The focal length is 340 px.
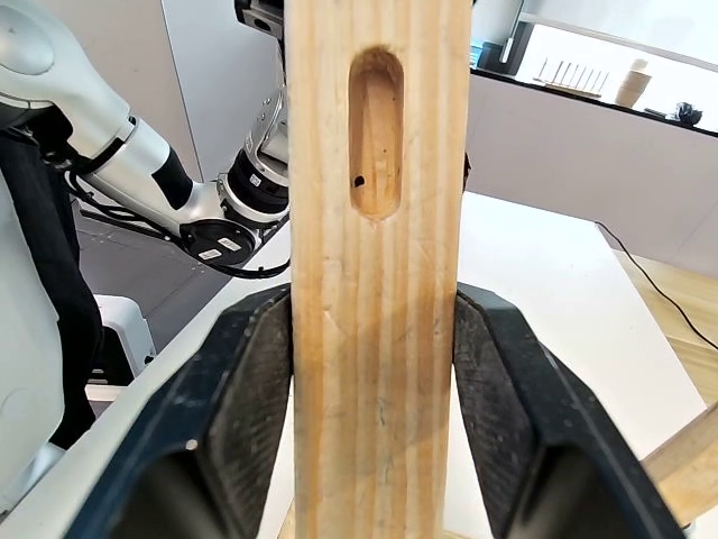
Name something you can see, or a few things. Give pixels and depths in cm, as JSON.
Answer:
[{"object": "slotted leg", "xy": [376, 450], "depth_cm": 8.7}]

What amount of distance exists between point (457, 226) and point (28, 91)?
303 mm

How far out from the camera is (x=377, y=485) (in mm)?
88

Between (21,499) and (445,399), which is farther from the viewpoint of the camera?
(21,499)

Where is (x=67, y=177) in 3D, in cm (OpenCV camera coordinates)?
(-25.5, -8.6, 28.9)

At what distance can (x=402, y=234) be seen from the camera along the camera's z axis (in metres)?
0.08

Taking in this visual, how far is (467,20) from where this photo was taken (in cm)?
7.7

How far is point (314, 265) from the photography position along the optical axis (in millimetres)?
80

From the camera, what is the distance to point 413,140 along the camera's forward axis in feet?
0.26

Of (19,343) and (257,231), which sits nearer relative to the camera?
(19,343)

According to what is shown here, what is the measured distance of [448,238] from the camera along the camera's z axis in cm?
8.2

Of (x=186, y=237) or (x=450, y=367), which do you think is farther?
(x=186, y=237)

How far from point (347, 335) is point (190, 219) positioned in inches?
12.34

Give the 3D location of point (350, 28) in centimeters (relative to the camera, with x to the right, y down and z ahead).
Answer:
(-0.4, -5.5, 7.5)

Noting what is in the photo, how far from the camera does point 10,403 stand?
236mm

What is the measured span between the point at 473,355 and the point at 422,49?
0.07 m

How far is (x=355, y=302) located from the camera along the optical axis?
81mm

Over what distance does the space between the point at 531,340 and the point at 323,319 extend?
0.04 m
